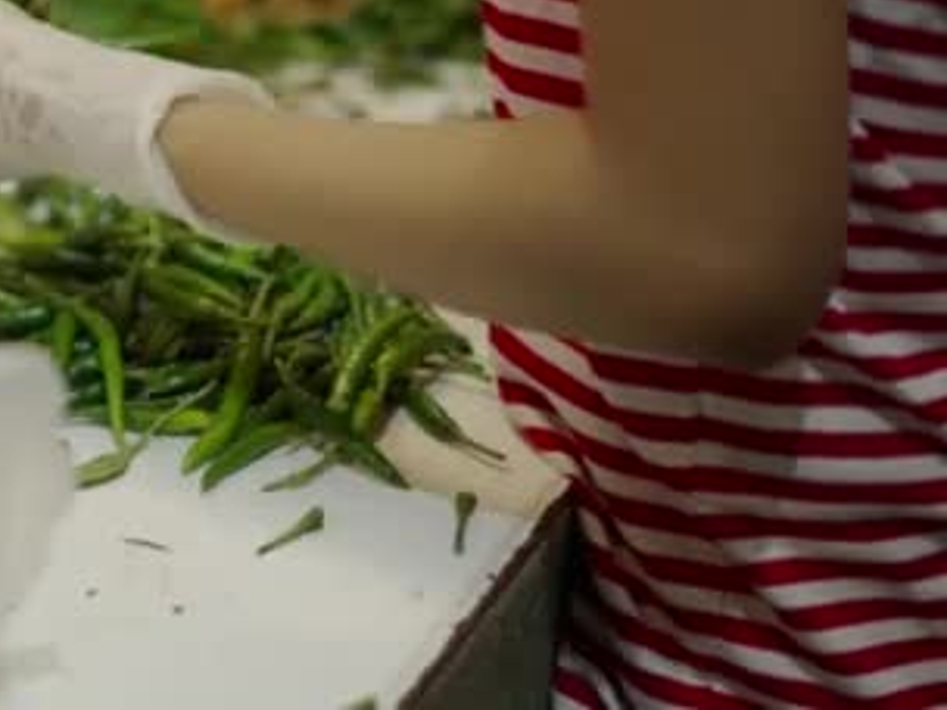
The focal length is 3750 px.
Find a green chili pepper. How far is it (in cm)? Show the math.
Position in the image: (107, 365)
Edges: (88, 306), (123, 446)
Apparent size = √((123 − 88)² + (446 − 306)²) = 144 px
True size ≈ 6.7 cm
Distance from the camera = focal length × true size / apparent size = 3750 × 6.7 / 144 = 174.5 cm
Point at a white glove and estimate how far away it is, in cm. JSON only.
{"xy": [20, 91], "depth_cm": 163.6}
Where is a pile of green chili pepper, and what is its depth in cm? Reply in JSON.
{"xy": [176, 331], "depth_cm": 174.4}
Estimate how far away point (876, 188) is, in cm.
146.7
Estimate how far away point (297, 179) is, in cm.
150.5
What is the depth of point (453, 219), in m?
1.45
